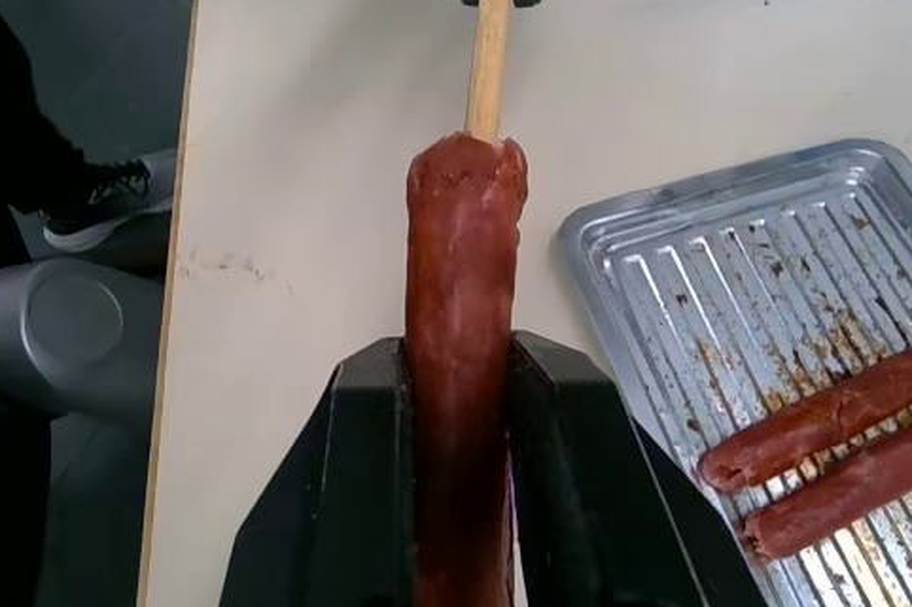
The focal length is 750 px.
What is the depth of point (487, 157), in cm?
9.7
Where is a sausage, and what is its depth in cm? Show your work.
Location: (824, 418)
Endpoints: (820, 393), (843, 441)
Span in the image = sqrt((843 - 820)^2 + (441 - 393)^2) = 53 px
Physical span ≈ 1.6 cm
Distance = focal length * physical span / span in the image = 750 * 1.6 / 53 = 22.6 cm
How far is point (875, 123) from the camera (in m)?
0.295
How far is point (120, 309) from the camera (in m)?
0.444
